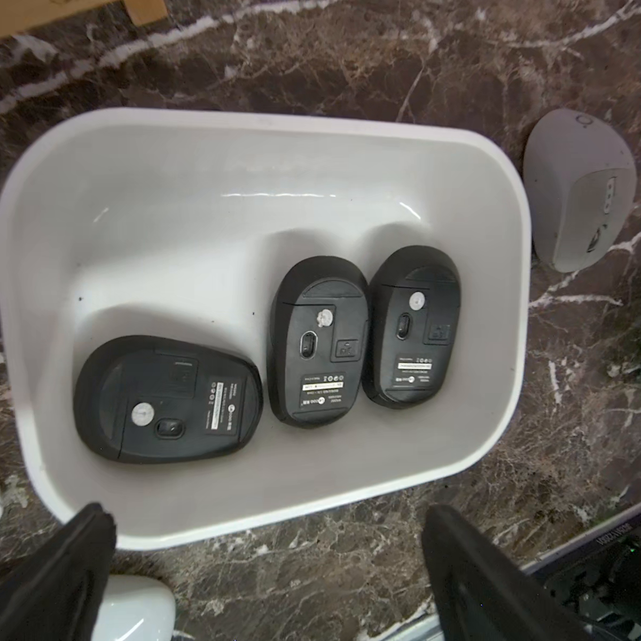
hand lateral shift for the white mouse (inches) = right by 8.0
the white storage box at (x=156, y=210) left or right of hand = left
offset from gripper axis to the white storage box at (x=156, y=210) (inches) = left by 2.4 / up by 2.0
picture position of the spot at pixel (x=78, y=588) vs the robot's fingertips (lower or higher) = lower
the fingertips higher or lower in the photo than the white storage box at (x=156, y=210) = lower
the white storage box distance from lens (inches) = 7.6
